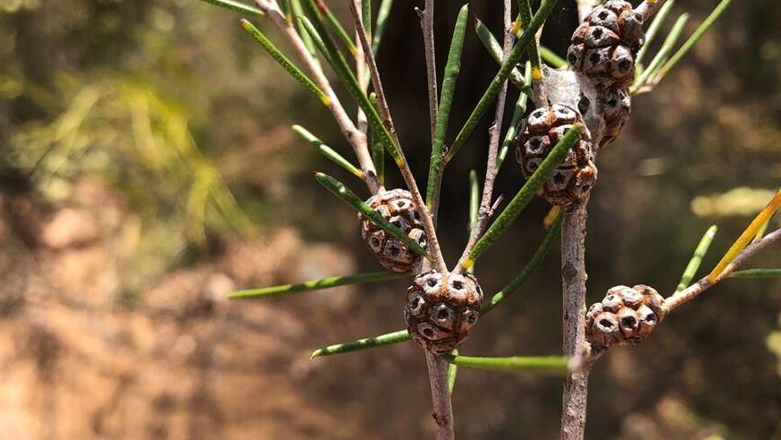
- What distance is there between the cluster of seed capsules seen at <614, 102> and the grey woody stem seen at <502, 92>?
- 0.5 inches
- Compute the depth of the cluster of seed capsules seen at <614, 102> in camera coordinates.
- 4.5 inches
- What depth would a depth sensor at the camera report for the plant branch seen at <573, 344>?
- 4.5 inches
- Give me the range from the camera to the green leaf seen at <538, 19>.
- 4.0 inches
- Camera-to-grey woody stem seen at <502, 92> range?
- 4.4 inches
- Quick one: depth of the spot at pixel <622, 73>?
- 4.4 inches
- the depth at the spot at pixel <587, 344>?
- 4.4 inches
